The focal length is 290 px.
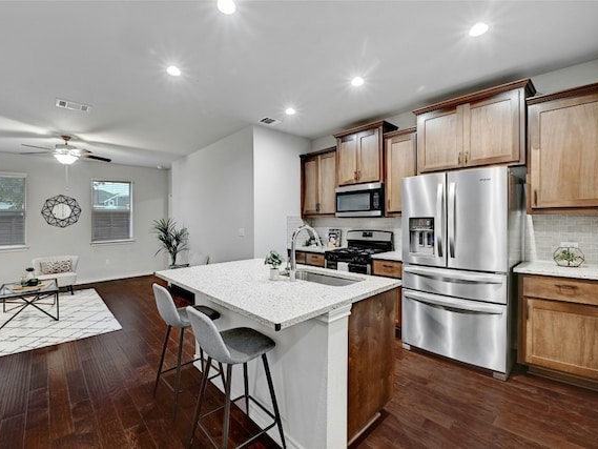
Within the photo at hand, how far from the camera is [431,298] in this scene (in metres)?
2.90

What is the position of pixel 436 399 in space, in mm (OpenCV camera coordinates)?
(1039, 1321, 2241)

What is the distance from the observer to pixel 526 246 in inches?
118

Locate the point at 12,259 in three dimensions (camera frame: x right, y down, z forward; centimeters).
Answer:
(-568, 69, 561)

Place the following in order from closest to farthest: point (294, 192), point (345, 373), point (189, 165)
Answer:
point (345, 373) → point (294, 192) → point (189, 165)

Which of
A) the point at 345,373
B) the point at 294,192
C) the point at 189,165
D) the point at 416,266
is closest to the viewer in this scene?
the point at 345,373

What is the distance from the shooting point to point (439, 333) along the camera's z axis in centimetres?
284

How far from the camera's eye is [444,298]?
111 inches

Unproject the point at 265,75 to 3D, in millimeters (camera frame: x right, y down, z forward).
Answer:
(-322, -1412, 2754)

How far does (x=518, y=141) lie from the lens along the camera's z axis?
2684mm

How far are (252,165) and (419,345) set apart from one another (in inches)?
120

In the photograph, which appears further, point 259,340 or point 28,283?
point 28,283

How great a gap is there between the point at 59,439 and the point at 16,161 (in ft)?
20.1

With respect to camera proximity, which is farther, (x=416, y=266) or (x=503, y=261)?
(x=416, y=266)

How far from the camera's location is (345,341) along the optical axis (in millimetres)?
1612

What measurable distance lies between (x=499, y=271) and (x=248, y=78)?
9.40 ft

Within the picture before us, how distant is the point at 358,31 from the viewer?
2.14 metres

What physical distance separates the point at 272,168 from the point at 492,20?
2960 millimetres

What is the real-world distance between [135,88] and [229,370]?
2952mm

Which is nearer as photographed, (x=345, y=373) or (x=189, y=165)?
(x=345, y=373)

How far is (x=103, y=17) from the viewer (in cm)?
192

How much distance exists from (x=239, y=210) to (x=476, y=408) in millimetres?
3551

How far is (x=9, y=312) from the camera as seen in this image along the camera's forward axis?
14.1 ft
